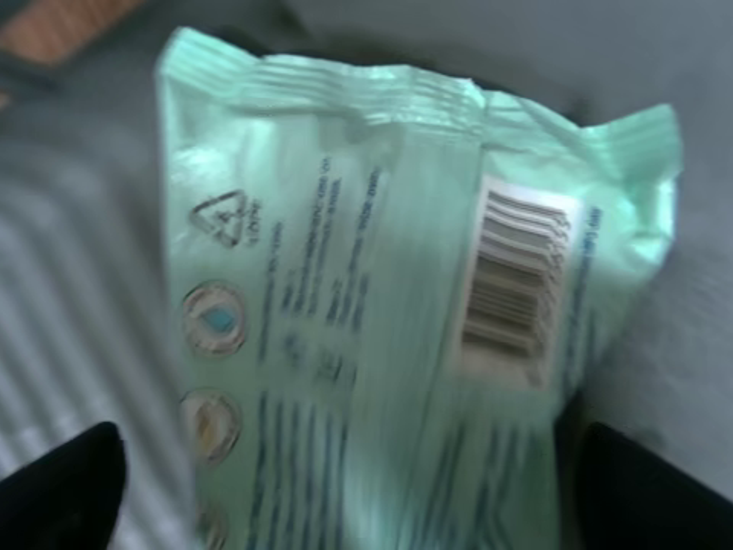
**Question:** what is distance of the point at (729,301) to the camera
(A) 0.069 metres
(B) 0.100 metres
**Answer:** B

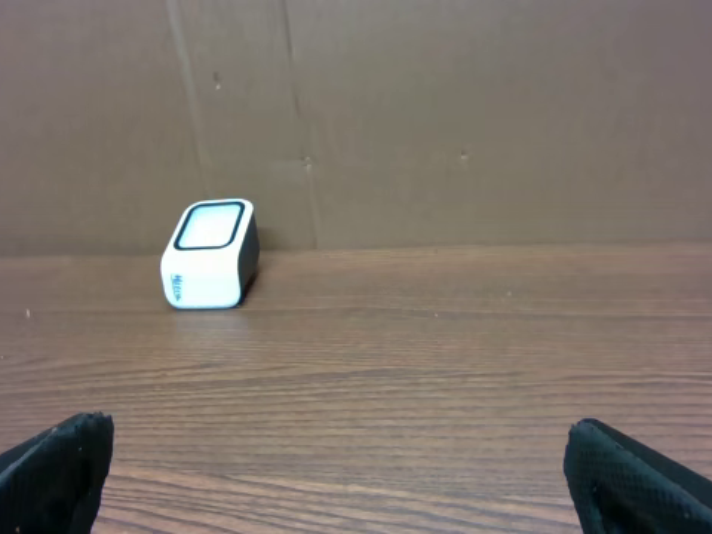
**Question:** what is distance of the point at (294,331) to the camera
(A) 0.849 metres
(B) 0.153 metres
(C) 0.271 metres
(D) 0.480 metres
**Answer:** D

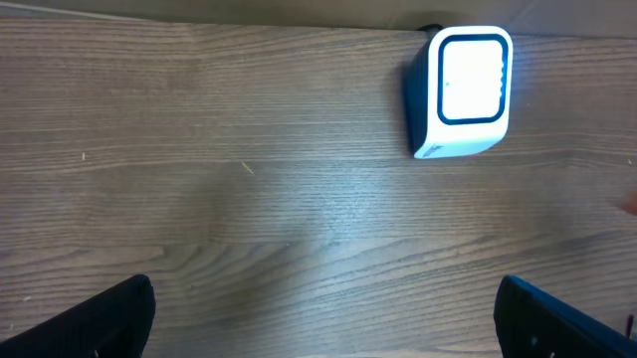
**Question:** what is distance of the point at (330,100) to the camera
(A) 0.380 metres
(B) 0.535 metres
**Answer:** A

